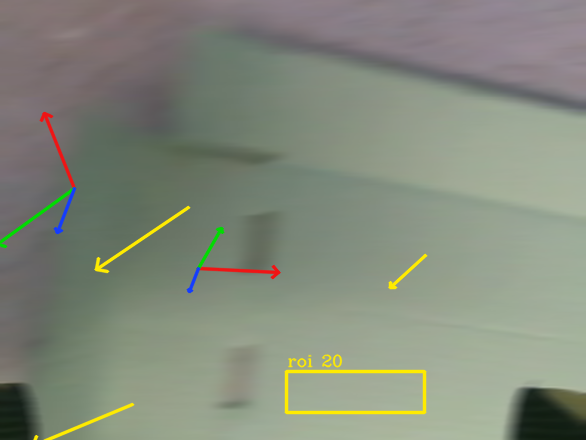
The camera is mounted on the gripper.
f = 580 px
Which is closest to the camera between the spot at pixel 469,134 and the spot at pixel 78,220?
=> the spot at pixel 78,220
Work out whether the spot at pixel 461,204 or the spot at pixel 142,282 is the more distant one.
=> the spot at pixel 461,204
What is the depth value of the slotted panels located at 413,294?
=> ~21.6 centimeters
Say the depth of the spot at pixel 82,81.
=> ~19.8 centimeters
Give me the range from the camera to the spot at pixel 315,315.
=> ~20.6 centimeters
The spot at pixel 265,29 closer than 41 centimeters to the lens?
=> yes
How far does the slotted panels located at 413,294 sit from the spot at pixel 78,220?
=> ~12.1 centimeters
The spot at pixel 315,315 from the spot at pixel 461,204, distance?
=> ~7.2 centimeters
